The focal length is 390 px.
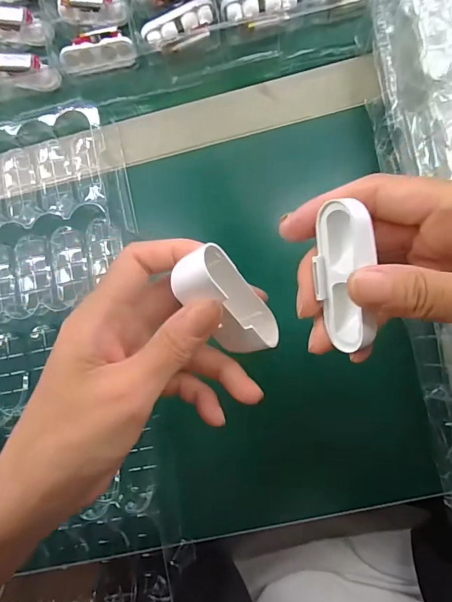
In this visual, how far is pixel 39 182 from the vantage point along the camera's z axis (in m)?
0.325

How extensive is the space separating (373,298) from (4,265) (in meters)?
0.301

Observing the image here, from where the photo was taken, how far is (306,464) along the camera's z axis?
0.323 meters

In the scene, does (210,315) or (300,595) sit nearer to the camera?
(210,315)

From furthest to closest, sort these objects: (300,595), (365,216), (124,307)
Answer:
1. (300,595)
2. (124,307)
3. (365,216)

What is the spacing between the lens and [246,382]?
19.8 cm

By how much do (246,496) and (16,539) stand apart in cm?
18.9

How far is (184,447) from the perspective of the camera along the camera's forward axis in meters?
0.309

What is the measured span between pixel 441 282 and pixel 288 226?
6.7cm

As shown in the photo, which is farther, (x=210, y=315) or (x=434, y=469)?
(x=434, y=469)

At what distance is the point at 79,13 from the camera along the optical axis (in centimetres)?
33.6

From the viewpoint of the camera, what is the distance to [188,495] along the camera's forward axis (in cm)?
30.3

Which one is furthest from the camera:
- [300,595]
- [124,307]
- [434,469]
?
[300,595]

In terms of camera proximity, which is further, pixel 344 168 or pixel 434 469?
pixel 344 168

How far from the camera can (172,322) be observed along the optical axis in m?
0.184

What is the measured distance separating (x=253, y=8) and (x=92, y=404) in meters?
0.330

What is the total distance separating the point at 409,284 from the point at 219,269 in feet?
0.282

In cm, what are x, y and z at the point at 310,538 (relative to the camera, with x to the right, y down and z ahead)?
(7.6, 21.5, 35.4)

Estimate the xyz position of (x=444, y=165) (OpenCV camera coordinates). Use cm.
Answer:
(13.1, -8.2, 23.6)

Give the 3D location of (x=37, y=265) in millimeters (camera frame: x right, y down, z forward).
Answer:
(-156, -29, 323)

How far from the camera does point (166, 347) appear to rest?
0.179 meters

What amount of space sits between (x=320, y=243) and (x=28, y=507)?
0.546 feet

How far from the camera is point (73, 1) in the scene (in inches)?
12.70
